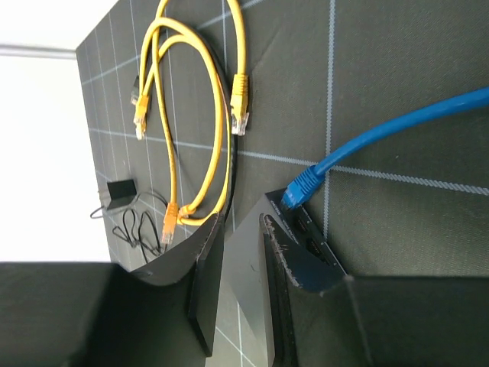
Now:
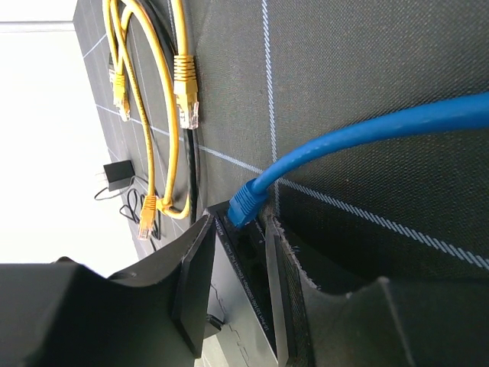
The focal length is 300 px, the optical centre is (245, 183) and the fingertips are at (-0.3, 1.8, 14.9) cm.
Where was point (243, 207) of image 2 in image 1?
[303, 188]
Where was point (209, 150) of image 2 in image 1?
[252, 153]
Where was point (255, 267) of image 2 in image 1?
[307, 240]
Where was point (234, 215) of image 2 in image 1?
[288, 199]
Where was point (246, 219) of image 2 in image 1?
[302, 198]
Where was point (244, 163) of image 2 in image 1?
[293, 159]
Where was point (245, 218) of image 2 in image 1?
[302, 199]
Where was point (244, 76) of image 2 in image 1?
[304, 89]
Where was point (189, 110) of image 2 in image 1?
[241, 119]
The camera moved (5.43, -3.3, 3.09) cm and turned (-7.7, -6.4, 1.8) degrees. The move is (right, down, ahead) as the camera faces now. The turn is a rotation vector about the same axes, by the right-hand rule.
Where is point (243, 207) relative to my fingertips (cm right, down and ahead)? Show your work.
Same point in image 1: (303, 188)
Lens distortion: small
Without the rotation = (303, 188) rotated by (7.7, 6.4, -1.8) degrees = (339, 145)
Disparity in x = 339 - 243 = 96 px
Pixels from centre = 339 - 245 = 94 px
Depth = (focal length * move right - pixels from centre * move ahead) / disparity = (300 * 5.43 - 94 * 3.09) / 96 = (1629 - 290.46) / 96 = 1338.54 / 96 = 13.9 cm
Right of the camera = (x - centre x) * depth / focal length = (243 - 245) * 13.9 / 300 = -0.1 cm
Down from the camera = (y - centre y) * depth / focal length = (207 - 183) * 13.9 / 300 = 1.1 cm
Offset = (right, down, depth) - fingertips = (-0.1, 1.1, 13.9) - (-0.3, 1.8, 14.9) = (0.2, -0.7, -1.0) cm
Between the fingers? maybe
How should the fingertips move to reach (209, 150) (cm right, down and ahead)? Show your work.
Same point in image 1: (252, 153)
Lens distortion: small
Without the rotation = (252, 153) rotated by (7.7, 6.4, -1.8) degrees = (285, 110)
Disparity in x = 285 - 209 = 76 px
Pixels from centre = 285 - 245 = 40 px
Depth = (focal length * move right - pixels from centre * move ahead) / disparity = (300 * 5.43 - 40 * 3.09) / 76 = (1629 - 123.6) / 76 = 1505.4 / 76 = 19.8 cm
Right of the camera = (x - centre x) * depth / focal length = (209 - 245) * 19.8 / 300 = -2.4 cm
Down from the camera = (y - centre y) * depth / focal length = (150 - 183) * 19.8 / 300 = -2.2 cm
Offset = (right, down, depth) - fingertips = (-2.4, -2.2, 19.8) - (-0.3, 1.8, 14.9) = (-2.1, -4.0, 4.9) cm
Between the fingers? no
